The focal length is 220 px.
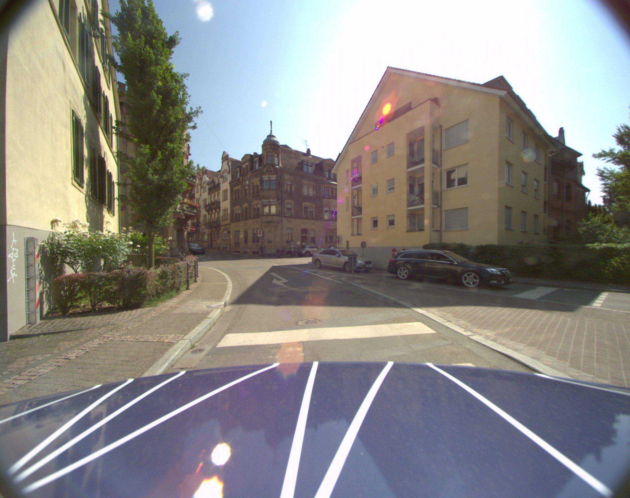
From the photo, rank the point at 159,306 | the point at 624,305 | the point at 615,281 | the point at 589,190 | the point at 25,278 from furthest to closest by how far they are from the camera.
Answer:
the point at 589,190 → the point at 615,281 → the point at 624,305 → the point at 159,306 → the point at 25,278

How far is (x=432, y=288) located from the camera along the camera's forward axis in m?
8.84

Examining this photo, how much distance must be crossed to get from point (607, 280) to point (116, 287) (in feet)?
54.3

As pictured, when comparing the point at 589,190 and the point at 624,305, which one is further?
the point at 589,190

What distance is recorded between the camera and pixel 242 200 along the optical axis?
34.4m

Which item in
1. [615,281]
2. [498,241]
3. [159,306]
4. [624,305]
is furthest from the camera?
[498,241]

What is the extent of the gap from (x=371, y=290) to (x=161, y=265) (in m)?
10.8

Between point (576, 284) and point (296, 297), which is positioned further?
point (576, 284)

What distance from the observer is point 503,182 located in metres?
13.0

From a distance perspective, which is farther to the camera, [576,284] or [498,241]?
[498,241]

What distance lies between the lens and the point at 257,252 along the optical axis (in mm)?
31658

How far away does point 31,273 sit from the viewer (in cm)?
386

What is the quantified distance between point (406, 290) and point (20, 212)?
9416 millimetres

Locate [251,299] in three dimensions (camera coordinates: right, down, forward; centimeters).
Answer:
(-214, 158, 728)

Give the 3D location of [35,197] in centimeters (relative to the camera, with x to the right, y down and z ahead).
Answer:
(-535, -103, 422)

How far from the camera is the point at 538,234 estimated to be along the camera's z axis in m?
17.9

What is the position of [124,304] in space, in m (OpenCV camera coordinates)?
(-4.19, 1.16, 4.84)

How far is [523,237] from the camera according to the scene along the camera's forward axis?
15.4 metres

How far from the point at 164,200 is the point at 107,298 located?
5955 mm

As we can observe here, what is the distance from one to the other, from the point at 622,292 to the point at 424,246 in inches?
316

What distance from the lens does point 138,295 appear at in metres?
4.96

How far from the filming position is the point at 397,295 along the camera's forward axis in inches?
284

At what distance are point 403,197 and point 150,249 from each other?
15599mm
